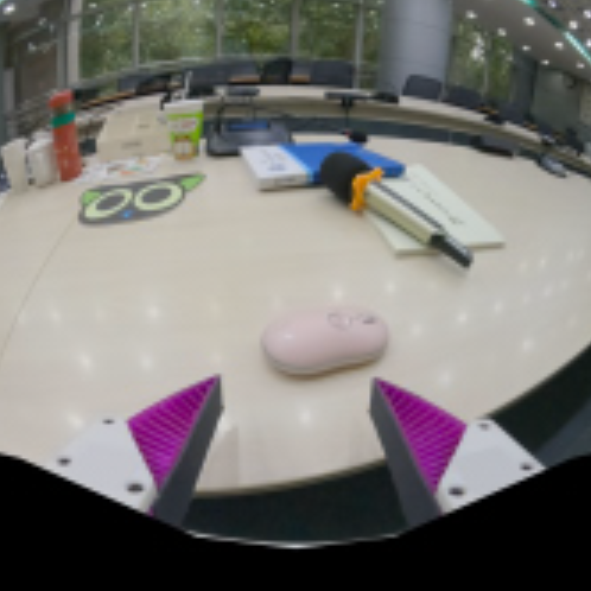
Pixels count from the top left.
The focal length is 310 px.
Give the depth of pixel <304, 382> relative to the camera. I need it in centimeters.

Roughly 23.8 cm.

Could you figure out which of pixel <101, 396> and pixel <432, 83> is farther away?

Pixel <432, 83>.

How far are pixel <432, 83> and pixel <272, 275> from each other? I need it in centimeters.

Roughly 369.9 cm.

